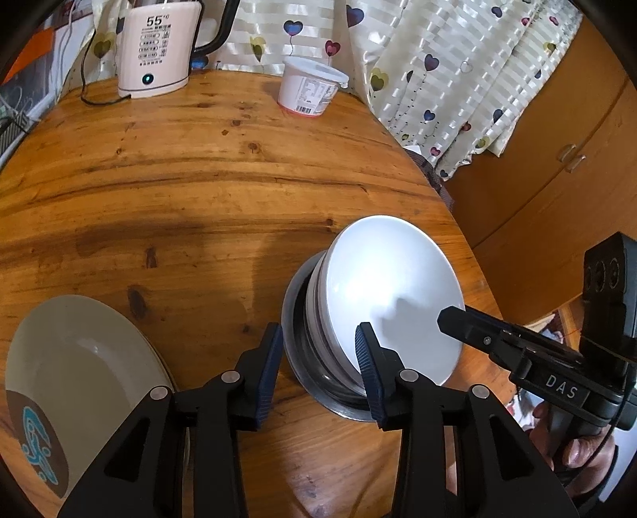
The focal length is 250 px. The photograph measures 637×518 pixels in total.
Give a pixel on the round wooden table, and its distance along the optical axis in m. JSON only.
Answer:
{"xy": [198, 179], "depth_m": 0.218}

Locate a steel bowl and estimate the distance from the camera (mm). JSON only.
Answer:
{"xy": [306, 358], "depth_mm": 128}

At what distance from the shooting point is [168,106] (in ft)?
0.867

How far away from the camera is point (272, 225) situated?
0.223 metres

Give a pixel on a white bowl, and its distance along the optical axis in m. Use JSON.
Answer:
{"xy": [393, 295], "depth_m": 0.175}

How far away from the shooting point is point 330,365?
0.119 m

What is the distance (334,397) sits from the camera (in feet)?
0.427

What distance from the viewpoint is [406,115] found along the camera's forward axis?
729 mm

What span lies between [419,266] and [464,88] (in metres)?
0.865

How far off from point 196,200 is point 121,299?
114mm

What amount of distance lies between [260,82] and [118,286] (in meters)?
0.486

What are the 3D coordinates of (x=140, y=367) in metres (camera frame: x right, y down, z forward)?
(-0.098, 0.056, 0.102)

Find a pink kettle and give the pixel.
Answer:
[157, 48]

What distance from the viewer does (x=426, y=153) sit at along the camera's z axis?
86.0cm

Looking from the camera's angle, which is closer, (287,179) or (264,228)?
(264,228)

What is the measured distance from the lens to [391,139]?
456 mm

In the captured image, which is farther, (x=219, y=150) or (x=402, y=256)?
(x=219, y=150)

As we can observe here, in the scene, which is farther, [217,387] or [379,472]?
[379,472]

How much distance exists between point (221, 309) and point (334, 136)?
32.6cm

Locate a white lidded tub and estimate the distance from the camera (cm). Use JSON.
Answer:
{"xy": [311, 87], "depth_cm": 31.5}

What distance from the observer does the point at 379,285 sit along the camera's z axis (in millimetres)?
173

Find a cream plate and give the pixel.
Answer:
[80, 378]

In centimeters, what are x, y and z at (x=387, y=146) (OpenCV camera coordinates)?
(14.0, -23.6, 42.4)
